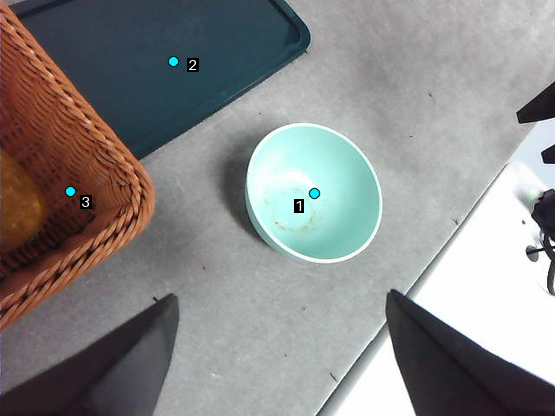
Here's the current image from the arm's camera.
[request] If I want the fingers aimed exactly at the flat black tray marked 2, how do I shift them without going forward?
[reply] Move 104mm to the left and 71mm up.
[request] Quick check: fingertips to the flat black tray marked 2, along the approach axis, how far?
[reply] Around 285mm to go.
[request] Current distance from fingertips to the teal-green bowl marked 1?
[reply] That's about 261mm.
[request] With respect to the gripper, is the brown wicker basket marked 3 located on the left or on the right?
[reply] That's left.
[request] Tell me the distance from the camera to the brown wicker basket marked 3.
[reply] I'd say 295mm.
